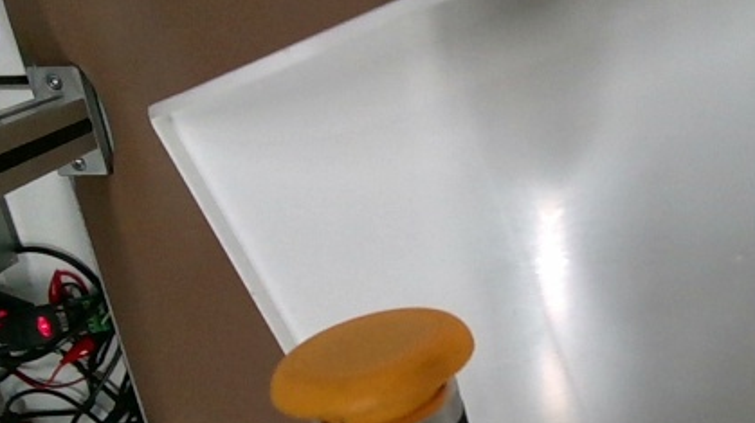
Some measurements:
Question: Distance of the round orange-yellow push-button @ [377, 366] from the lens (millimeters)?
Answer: 127 millimeters

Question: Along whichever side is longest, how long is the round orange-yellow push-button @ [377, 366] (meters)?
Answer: 0.039 meters

